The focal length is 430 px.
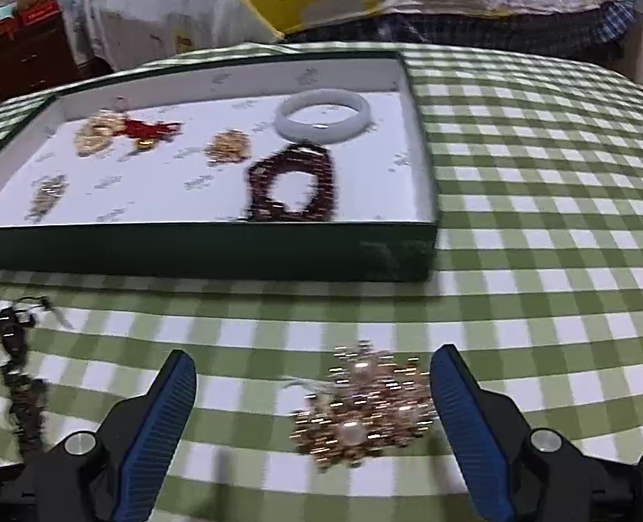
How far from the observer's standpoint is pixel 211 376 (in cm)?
16.1

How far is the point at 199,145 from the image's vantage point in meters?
0.285

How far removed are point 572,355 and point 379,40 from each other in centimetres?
57.1

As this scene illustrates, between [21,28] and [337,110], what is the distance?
205.4 cm

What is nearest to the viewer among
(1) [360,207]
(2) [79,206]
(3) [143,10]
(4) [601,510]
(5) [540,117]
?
(4) [601,510]

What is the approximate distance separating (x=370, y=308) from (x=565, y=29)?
1.100 m

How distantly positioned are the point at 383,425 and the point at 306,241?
78mm

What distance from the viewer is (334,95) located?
1.016 feet

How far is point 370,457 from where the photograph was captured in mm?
134

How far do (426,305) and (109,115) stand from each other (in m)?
0.295

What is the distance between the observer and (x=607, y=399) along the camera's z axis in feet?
0.445

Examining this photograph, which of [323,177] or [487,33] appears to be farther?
[487,33]

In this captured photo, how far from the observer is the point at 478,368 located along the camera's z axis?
0.154m

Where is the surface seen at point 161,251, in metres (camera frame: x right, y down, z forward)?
(-0.072, -0.004, 0.185)

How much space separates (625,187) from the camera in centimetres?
22.6

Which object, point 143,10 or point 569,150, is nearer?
point 569,150

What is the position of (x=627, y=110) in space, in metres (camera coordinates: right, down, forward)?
(0.288, -0.138, 0.308)

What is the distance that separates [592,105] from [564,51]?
850 mm

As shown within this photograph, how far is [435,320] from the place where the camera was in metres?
0.172

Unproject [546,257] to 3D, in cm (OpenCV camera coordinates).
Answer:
(11.1, -0.1, 19.1)

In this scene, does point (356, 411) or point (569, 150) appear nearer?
point (356, 411)

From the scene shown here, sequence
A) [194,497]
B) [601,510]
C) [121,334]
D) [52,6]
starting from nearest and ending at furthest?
[601,510], [194,497], [121,334], [52,6]

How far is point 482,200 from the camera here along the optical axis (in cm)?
22.4
